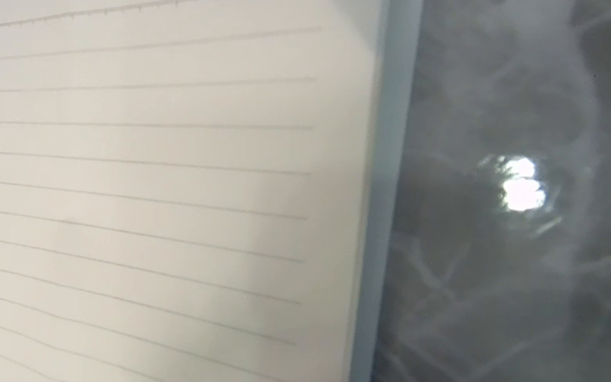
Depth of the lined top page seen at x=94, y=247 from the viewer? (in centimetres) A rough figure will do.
About 12 centimetres.

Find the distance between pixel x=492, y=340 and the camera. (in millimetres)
It's about 102 millimetres away.

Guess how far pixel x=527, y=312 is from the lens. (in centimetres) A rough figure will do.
Looks like 10 centimetres.

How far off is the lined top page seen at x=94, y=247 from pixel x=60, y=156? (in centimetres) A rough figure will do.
Roughly 3 centimetres.

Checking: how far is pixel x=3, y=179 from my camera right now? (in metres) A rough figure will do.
Maybe 0.13 metres.

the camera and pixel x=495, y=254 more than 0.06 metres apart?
Yep

